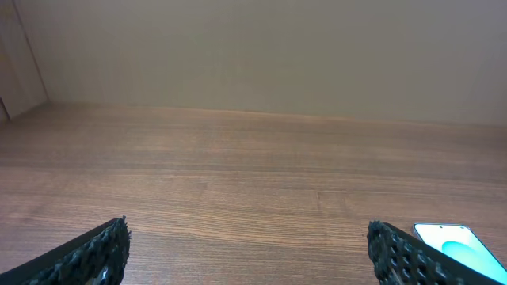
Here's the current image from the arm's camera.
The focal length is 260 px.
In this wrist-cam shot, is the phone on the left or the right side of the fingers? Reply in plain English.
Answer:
From what I can see, right.
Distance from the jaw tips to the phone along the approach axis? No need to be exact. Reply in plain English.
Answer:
152 mm ahead.
